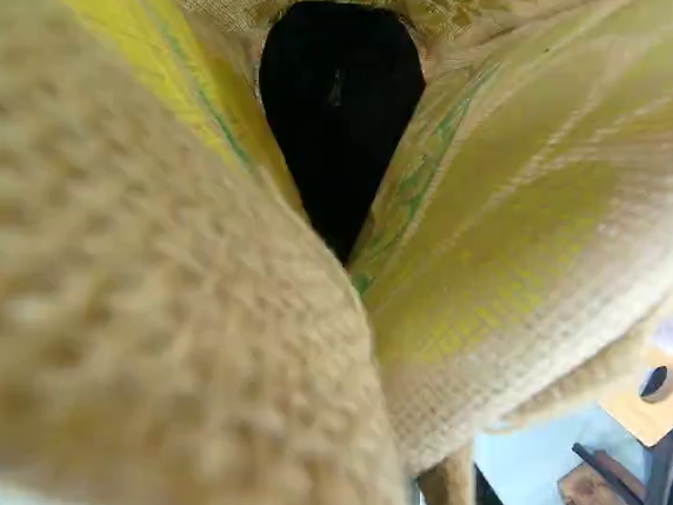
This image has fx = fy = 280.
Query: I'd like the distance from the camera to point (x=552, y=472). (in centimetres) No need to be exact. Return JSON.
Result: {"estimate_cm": 134}
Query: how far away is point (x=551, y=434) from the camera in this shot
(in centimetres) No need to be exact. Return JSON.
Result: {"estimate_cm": 130}
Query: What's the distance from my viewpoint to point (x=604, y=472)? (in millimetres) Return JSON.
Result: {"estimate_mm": 1199}
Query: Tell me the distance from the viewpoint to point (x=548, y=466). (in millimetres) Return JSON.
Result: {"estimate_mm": 1334}
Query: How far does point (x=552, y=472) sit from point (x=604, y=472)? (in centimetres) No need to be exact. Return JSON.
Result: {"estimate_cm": 22}
